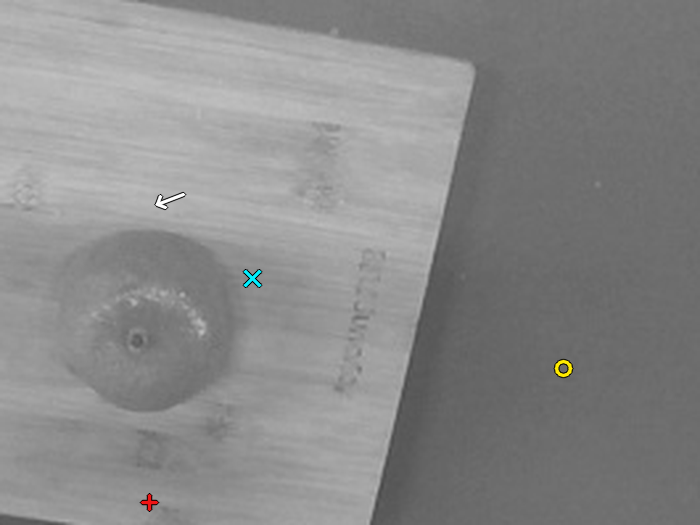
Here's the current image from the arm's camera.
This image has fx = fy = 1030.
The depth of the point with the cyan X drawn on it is 46 cm.
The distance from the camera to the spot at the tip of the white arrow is 44 cm.
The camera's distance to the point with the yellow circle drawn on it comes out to 50 cm.
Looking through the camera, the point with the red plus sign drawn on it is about 47 cm away.
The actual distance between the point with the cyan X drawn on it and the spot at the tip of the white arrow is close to 5 cm.
